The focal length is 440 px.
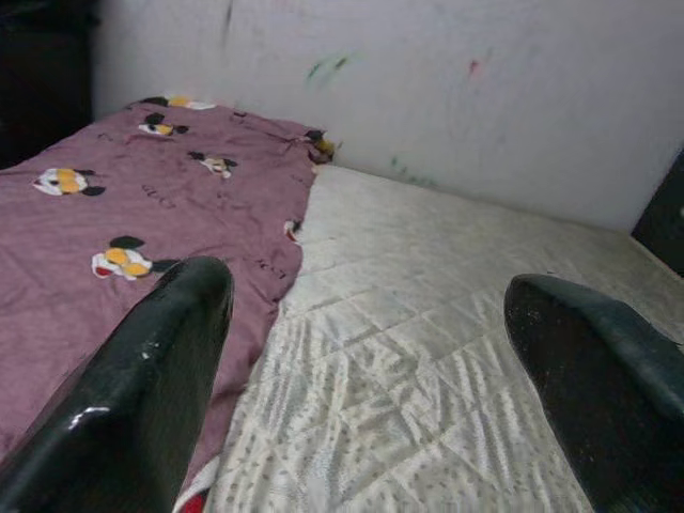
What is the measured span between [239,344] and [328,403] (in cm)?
14.3

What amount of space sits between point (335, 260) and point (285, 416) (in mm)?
400

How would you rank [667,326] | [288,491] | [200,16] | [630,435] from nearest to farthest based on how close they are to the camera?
[630,435]
[288,491]
[667,326]
[200,16]

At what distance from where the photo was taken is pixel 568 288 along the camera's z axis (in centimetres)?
8.5

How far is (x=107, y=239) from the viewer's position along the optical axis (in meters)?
0.74

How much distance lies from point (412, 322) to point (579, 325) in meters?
0.71

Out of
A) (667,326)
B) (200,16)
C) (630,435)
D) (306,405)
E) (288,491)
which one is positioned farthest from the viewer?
(200,16)

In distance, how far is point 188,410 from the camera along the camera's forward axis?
76 mm

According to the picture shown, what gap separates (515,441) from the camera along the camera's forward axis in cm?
59.2

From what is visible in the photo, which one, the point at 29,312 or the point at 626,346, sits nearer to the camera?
the point at 626,346

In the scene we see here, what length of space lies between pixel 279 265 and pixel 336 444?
1.179 feet

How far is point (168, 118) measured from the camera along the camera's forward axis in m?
1.21

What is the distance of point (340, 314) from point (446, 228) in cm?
52.9

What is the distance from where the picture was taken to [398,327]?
750 millimetres

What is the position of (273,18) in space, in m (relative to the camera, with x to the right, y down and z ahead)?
(-0.203, -0.670, 1.221)

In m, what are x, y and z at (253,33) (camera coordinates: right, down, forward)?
(-0.261, -0.637, 1.239)

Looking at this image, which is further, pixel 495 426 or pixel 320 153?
pixel 320 153

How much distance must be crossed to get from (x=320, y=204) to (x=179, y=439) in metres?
1.04

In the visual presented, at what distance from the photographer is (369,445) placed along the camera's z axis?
53.7cm

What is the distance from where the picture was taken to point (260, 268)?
30.38 inches

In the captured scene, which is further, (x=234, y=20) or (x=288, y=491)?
(x=234, y=20)

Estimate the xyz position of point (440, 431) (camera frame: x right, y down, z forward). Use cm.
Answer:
(12.7, 23.3, 58.0)

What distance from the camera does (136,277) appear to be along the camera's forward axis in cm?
67.7
